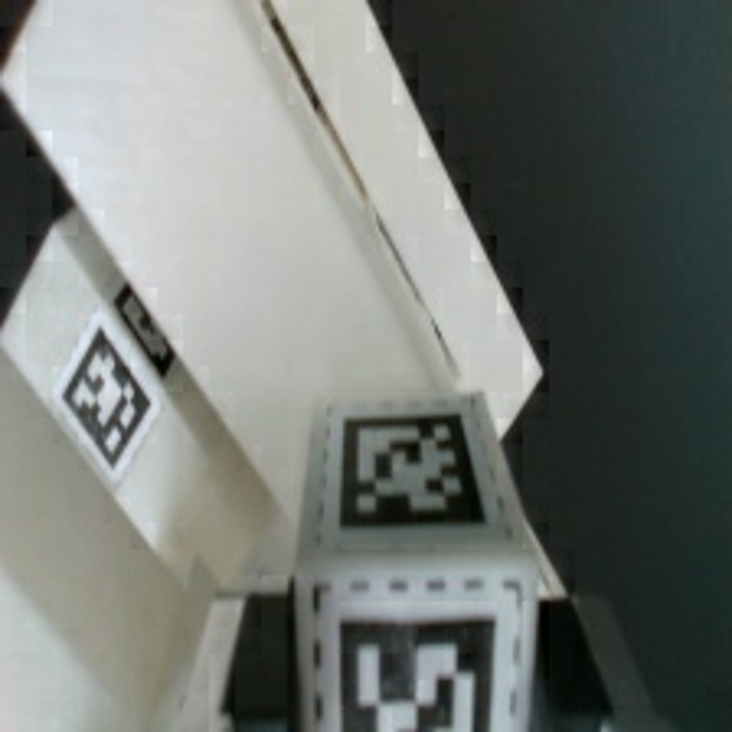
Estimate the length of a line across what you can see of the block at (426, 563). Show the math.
Physical size ≈ 3.0 cm
Edges: (299, 563), (534, 563)
Size in pixels = 534 - 299 = 235 px
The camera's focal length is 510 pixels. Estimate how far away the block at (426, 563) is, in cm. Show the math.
Depth = focal length * physical size / size in pixels = 510 * 3.0 / 235 = 6.5 cm
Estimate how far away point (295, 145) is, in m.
0.088
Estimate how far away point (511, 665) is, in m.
0.067
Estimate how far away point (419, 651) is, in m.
0.066
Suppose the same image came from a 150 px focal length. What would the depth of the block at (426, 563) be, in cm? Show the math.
Depth = focal length * physical size / size in pixels = 150 * 3.0 / 235 = 1.9 cm
